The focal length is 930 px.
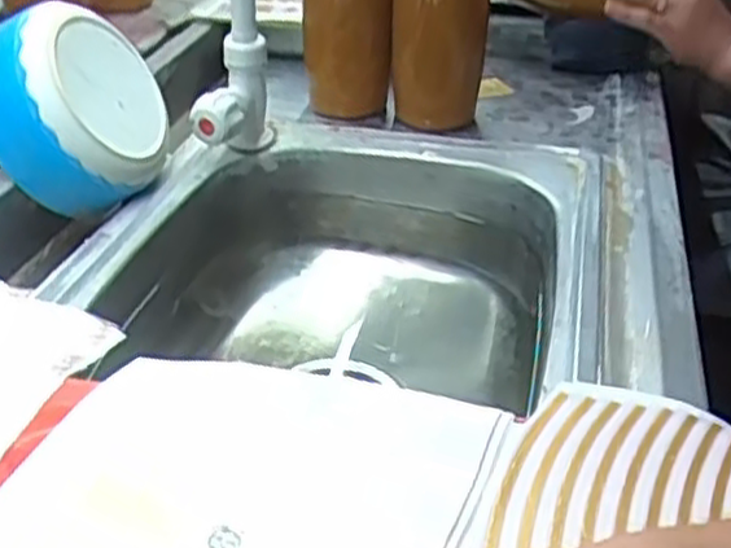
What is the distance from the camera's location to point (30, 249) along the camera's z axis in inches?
26.54

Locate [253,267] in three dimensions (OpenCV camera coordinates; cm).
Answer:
(-9.8, -0.6, 80.6)

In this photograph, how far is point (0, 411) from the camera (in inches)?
19.20

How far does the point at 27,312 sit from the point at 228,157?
10.76 inches

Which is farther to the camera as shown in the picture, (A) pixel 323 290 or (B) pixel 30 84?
(A) pixel 323 290

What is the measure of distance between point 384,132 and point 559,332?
0.996 feet

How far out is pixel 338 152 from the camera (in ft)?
2.601

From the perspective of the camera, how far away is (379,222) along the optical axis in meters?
0.833

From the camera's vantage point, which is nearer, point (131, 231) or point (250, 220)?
point (131, 231)

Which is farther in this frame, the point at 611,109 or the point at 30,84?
the point at 611,109

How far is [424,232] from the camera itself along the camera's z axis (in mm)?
826

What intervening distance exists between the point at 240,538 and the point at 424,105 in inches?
21.09

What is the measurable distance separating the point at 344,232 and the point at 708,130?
441mm

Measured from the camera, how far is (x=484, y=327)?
71.5 centimetres

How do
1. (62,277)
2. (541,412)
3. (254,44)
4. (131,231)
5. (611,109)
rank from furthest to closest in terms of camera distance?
(611,109)
(254,44)
(131,231)
(62,277)
(541,412)

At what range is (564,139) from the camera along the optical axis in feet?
2.784

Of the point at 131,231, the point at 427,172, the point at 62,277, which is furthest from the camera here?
the point at 427,172

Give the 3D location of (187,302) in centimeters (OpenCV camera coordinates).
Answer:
(-15.9, 2.5, 82.1)

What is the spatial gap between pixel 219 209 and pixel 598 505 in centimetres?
44.4

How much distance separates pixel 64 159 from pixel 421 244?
33.5 centimetres

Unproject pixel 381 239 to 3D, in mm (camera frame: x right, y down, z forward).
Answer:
(15, -32, 848)

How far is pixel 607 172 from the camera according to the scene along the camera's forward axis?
788mm

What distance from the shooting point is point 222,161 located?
0.754 m
